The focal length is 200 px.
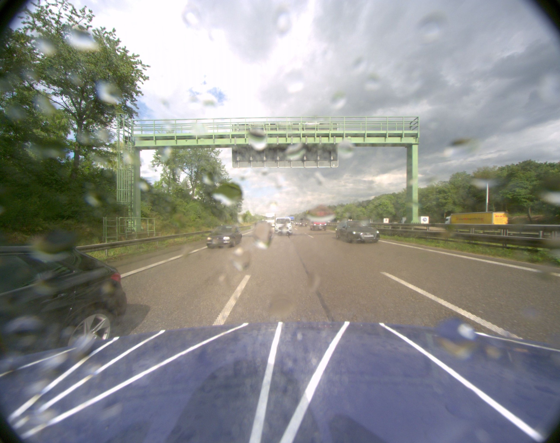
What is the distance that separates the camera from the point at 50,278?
2.02 metres

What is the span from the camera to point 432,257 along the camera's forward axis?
25.2 ft

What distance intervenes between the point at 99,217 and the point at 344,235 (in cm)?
1729

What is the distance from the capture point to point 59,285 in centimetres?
210

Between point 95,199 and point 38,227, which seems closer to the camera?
point 38,227

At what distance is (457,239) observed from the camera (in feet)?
30.2

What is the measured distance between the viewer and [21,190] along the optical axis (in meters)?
11.0

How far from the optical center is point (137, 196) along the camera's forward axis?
1436 cm

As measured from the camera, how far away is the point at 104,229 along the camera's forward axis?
13858 millimetres

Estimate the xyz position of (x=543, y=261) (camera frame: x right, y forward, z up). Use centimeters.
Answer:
(805, 602, -117)

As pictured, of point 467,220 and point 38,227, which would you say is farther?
point 467,220

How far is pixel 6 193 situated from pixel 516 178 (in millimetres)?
80436

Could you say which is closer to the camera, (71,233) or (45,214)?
(45,214)

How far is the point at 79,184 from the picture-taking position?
1509cm

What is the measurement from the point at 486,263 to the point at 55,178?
22838mm

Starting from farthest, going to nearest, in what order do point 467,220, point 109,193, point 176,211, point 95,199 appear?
point 467,220 > point 176,211 > point 109,193 > point 95,199

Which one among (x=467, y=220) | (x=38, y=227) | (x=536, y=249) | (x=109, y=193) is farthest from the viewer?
(x=467, y=220)

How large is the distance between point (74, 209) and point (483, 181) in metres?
90.9

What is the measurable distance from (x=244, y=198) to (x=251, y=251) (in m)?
48.9

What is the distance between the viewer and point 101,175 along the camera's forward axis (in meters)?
17.3

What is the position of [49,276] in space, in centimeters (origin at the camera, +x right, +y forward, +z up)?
(-240, 203, -54)

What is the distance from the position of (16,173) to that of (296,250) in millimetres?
17604

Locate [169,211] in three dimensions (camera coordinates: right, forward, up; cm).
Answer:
(-1385, 2450, 148)
